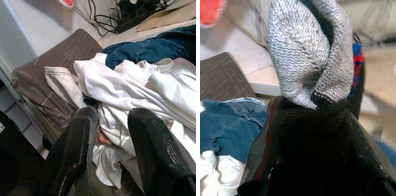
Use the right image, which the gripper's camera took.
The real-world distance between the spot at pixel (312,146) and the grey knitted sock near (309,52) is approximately 3.6 cm.
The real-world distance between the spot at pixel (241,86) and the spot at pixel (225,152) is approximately 27.5 cm.
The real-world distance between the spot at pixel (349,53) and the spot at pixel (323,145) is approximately 3.6 cm.
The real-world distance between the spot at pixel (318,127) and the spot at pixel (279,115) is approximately 1.7 cm.
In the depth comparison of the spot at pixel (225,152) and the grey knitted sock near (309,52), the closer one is the grey knitted sock near (309,52).
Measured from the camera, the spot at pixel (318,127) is 6.5 cm away.
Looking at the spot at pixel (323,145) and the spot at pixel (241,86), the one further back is the spot at pixel (241,86).
